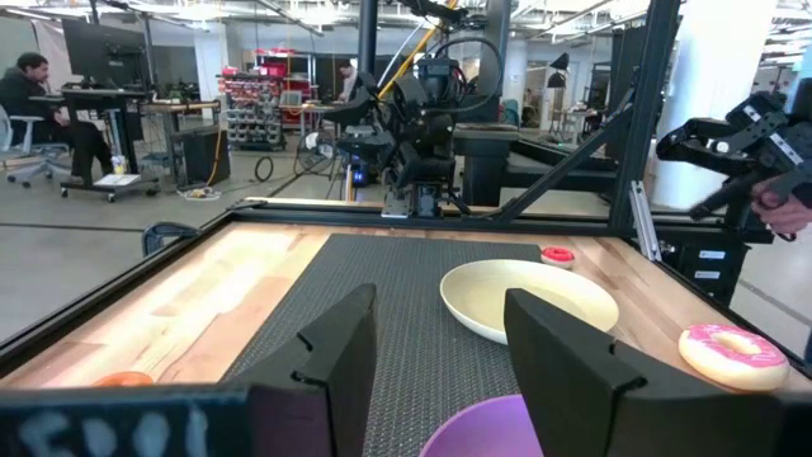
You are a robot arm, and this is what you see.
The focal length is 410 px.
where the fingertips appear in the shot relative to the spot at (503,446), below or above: above
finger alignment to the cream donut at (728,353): 27.2 centimetres to the right and 16.8 centimetres down
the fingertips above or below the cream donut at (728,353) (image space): above
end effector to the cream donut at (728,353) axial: 20.6 centimetres
